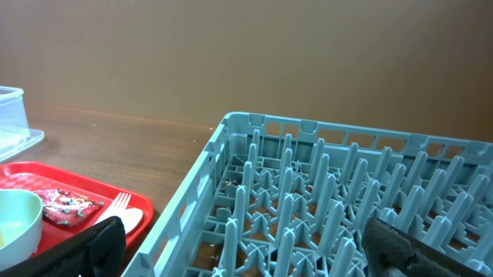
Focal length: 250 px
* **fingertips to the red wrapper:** 34.8 cm
